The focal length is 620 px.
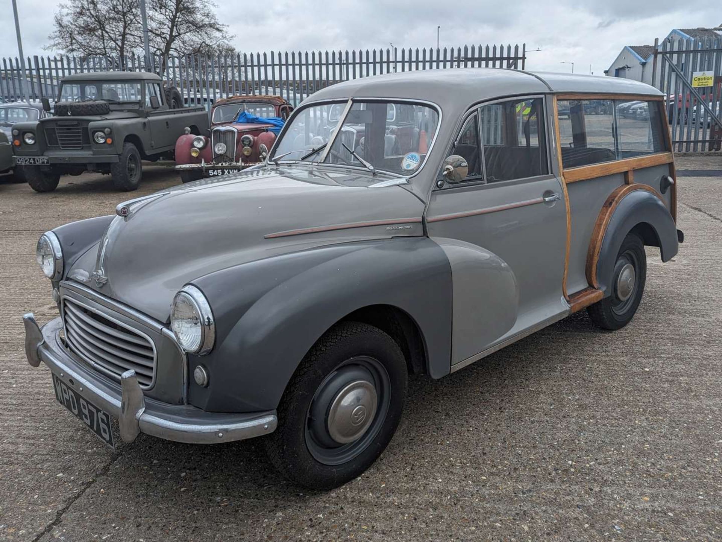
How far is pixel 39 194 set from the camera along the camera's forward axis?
11680mm

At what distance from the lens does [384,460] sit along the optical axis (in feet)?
9.89

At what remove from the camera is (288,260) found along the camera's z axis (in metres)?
2.60

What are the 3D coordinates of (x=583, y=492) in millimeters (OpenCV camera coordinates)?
(978, 973, 2734)

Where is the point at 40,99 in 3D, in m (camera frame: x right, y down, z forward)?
(-9.29, -4.95, 18.03)

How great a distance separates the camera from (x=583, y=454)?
119 inches

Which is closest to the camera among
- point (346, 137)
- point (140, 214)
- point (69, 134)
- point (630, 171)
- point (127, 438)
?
point (127, 438)

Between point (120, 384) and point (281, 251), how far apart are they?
878 mm

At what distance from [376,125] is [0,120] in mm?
12046

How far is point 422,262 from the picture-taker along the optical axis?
290cm

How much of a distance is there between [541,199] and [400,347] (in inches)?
53.3

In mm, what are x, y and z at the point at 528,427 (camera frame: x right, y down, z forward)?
(886, 827, 3287)

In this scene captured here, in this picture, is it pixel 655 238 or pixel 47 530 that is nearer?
pixel 47 530

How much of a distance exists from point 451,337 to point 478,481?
69 cm

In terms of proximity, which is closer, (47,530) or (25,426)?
(47,530)

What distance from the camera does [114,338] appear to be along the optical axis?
2.70 metres

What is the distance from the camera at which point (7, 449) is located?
3.13 metres

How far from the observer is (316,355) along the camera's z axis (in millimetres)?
2535

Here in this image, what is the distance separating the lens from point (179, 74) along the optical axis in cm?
1695

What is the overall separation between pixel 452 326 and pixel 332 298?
824mm

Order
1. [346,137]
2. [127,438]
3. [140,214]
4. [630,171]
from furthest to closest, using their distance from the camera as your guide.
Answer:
[630,171] → [346,137] → [140,214] → [127,438]

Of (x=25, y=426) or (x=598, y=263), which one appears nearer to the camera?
(x=25, y=426)

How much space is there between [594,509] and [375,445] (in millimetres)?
978
